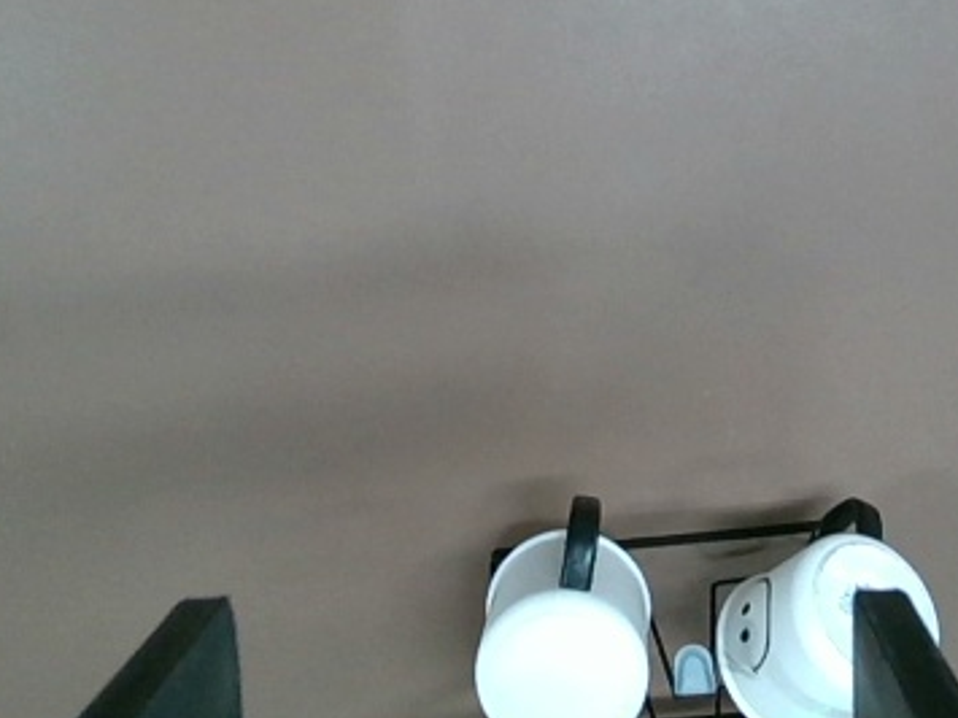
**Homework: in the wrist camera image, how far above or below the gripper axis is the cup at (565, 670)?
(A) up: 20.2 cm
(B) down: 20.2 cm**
(B)

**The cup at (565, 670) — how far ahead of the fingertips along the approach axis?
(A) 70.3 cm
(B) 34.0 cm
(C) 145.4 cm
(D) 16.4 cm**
(B)

